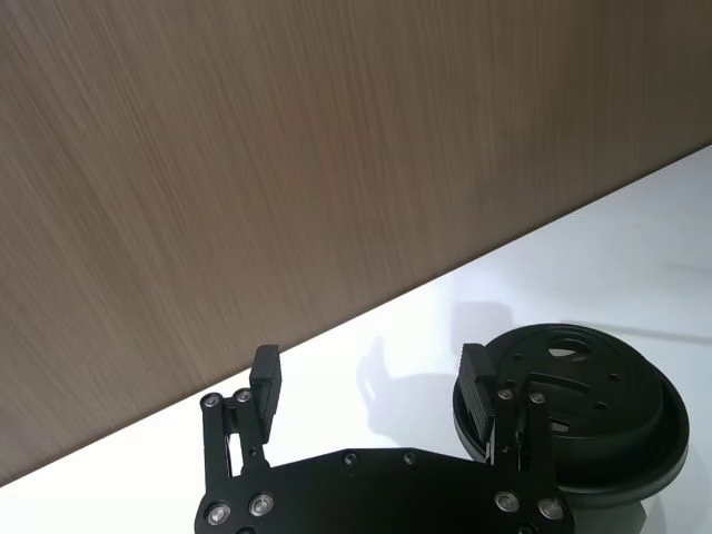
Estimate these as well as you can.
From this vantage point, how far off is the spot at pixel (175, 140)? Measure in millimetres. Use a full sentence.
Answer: From where the picture was taken, the spot at pixel (175, 140) is about 320 millimetres away.
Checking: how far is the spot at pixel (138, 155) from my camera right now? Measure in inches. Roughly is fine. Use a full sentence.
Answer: The estimated depth of the spot at pixel (138, 155) from the camera is 12 inches.
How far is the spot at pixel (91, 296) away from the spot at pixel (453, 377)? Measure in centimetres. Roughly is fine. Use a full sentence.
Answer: The spot at pixel (91, 296) and the spot at pixel (453, 377) are 29 centimetres apart.
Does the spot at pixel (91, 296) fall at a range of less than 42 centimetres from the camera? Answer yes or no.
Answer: yes
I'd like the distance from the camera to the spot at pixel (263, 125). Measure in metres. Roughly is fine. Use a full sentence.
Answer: Measured from the camera, the spot at pixel (263, 125) is 0.34 metres away.
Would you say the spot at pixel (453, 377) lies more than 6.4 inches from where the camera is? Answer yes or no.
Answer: yes
